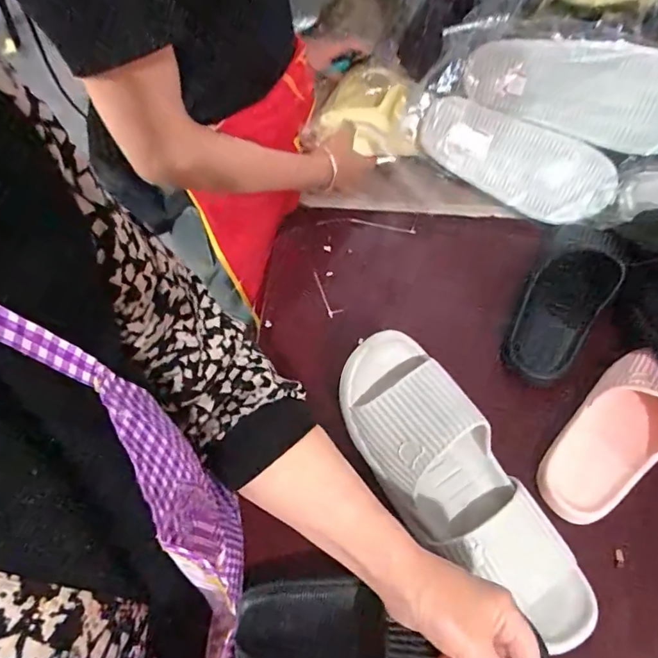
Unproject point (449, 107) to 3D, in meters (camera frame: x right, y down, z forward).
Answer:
(0.168, -0.304, 0.694)

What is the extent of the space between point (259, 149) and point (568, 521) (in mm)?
513

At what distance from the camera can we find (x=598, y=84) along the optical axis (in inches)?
24.78

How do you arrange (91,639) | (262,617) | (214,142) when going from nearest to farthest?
(91,639) < (262,617) < (214,142)

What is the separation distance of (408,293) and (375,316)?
0.06m

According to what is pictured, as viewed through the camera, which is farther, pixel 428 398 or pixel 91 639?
pixel 428 398

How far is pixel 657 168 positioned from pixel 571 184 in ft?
0.37

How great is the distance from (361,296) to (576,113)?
0.38 m

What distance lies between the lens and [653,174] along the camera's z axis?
0.66 m

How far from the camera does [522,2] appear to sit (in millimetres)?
694

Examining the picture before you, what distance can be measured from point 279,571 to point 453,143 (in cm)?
58.5

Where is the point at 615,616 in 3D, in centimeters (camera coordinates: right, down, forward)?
(28.3, 28.3, 46.4)

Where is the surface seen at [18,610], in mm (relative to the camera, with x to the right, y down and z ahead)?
(-98, 90, 166)

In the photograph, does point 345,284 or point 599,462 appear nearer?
point 599,462

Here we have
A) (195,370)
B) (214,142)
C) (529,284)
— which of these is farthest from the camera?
(529,284)

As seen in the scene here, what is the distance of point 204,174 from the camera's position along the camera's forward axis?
53.9cm

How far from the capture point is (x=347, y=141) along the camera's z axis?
73.0cm

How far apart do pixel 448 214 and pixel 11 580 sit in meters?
0.70

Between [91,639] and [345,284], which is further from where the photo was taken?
[345,284]

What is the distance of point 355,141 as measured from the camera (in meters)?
0.73

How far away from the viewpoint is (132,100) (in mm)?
443

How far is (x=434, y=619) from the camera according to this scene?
1.077 ft

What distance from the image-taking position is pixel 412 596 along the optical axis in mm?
336
